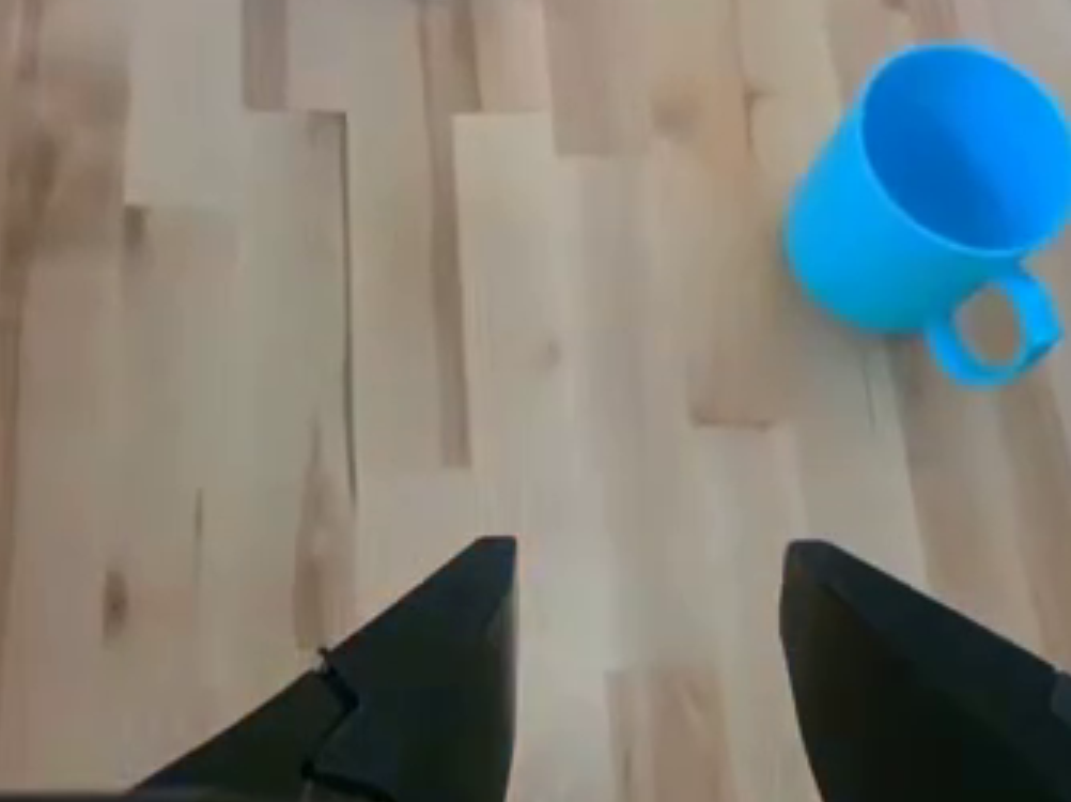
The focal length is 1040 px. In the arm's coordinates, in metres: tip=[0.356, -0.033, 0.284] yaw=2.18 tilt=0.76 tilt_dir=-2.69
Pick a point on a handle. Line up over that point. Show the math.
Handle: pixel (976, 373)
Going straight down, the gripper lands at: (479, 761)
Offset right in the picture ≈ 0.186 m
Offset up in the picture ≈ 0.141 m
Picture right, in the arm's axes = (cos(yaw), sin(yaw)) = (cos(2.18), sin(2.18)) = (-0.572, 0.820)
Picture up, in the arm's axes = (-sin(yaw), cos(yaw)) = (-0.820, -0.572)
Move = offset right · picture right + offset up · picture up = 0.186 · (-0.572, 0.820) + 0.141 · (-0.820, -0.572) = (-0.222, 0.072) m
Goal = tip + move = (0.356, -0.033) + (-0.222, 0.072) = (0.134, 0.039) m
Distance to move = √((-0.222)² + 0.072²) = 0.233 m
Lined up to begin with (within 0.02 m)? 0.233 ≥ 0.02, so no
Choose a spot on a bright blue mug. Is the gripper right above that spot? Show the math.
Bright blue mug: pixel (941, 184)
Going straight down, the gripper lands at: (479, 761)
Offset right in the picture ≈ 0.183 m
Offset up in the picture ≈ 0.225 m
Picture right, in the arm's axes = (cos(yaw), sin(yaw)) = (cos(2.18), sin(2.18)) = (-0.572, 0.820)
Picture up, in the arm's axes = (-sin(yaw), cos(yaw)) = (-0.820, -0.572)
Move = offset right · picture right + offset up · picture up = 0.183 · (-0.572, 0.820) + 0.225 · (-0.820, -0.572) = (-0.289, 0.021) m
Goal = tip + move = (0.356, -0.033) + (-0.289, 0.021) = (0.067, -0.012) m
Distance to move = √((-0.289)² + 0.021²) = 0.290 m
Lined up (within 0.02 m)? 0.290 ≥ 0.02, so no
